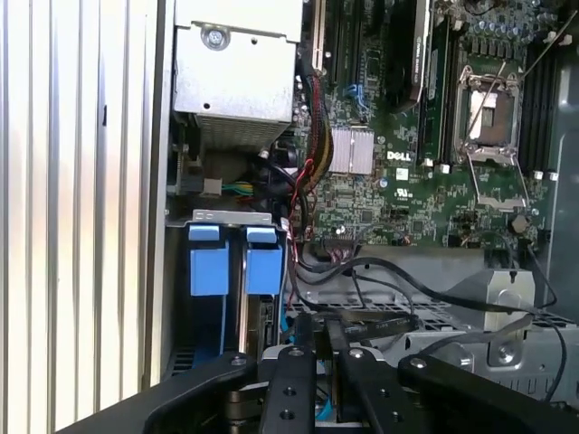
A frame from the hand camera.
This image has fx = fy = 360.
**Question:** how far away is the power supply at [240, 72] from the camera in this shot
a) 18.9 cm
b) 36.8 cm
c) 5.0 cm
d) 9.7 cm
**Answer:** a

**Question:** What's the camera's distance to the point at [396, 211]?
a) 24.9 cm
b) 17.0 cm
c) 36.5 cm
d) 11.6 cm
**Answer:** c

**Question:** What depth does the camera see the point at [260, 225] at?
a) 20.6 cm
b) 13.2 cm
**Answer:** a

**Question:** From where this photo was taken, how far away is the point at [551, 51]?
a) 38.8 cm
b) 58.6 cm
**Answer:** a

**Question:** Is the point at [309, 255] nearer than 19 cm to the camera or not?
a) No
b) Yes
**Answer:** a

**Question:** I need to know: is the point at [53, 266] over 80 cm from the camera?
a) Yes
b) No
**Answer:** b

